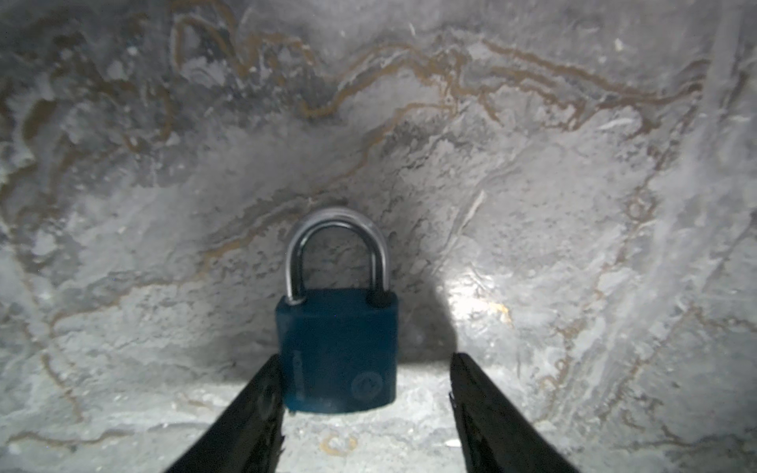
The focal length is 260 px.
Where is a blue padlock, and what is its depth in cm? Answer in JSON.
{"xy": [335, 326], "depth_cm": 7.8}
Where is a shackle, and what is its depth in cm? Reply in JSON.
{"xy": [329, 217], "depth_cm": 8.2}
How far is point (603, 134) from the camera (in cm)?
8.0
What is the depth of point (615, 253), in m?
0.090
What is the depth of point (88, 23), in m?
0.068
